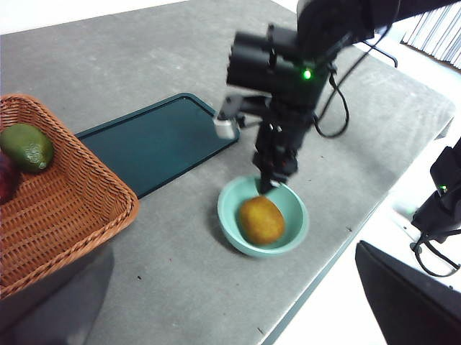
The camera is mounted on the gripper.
Q1. What's the approach distance from the fingertips to the bowl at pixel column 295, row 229?
A1. 0.284 m

Q2. How far away is the yellowish fruit from the hand's fingertips?
A2. 0.320 m

Q3. Estimate the left/right move needed to align the gripper with the bowl.
A3. Right 0.080 m

